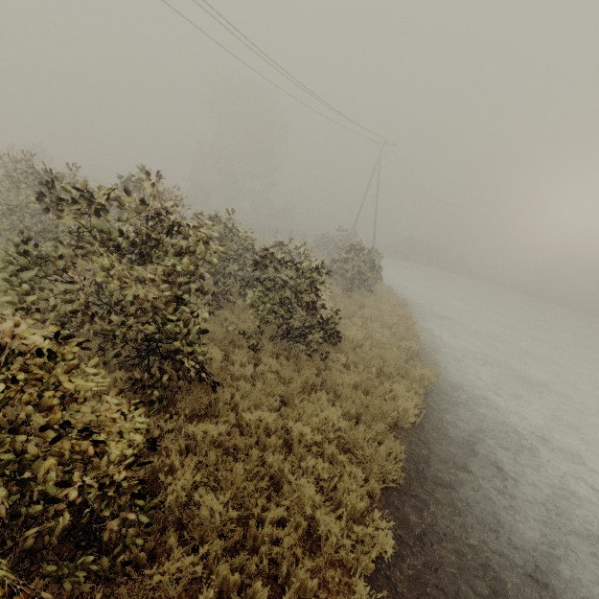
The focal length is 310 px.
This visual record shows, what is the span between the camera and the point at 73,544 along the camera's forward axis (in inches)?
136

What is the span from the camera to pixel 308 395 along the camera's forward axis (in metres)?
7.35

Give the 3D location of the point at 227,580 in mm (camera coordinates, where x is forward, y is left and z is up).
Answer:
(3334, 779, -3056)

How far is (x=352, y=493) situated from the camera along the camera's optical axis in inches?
176

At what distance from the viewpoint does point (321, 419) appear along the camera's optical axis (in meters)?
5.86

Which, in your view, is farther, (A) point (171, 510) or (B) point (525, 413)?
(B) point (525, 413)

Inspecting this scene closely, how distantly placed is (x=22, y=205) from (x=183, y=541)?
33.1 ft

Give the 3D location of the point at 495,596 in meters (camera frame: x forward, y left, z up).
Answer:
(4.14, -2.66, -4.04)

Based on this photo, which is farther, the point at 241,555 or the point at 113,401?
the point at 241,555

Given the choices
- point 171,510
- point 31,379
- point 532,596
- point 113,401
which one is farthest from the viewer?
point 532,596

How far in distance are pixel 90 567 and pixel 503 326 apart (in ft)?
84.2

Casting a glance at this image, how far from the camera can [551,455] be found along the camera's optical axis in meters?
7.81

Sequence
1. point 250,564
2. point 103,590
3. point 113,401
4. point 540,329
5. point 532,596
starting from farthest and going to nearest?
point 540,329 > point 532,596 > point 250,564 > point 103,590 > point 113,401

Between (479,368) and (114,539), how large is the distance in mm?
13095

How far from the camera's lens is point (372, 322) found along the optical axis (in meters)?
12.3

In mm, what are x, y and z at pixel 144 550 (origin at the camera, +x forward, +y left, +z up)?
(3529, 1782, -2888)

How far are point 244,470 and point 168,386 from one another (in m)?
2.27

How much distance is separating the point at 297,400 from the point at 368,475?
6.68ft

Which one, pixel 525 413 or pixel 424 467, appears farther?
pixel 525 413

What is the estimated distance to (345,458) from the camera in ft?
17.5

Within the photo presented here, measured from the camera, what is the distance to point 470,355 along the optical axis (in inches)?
535
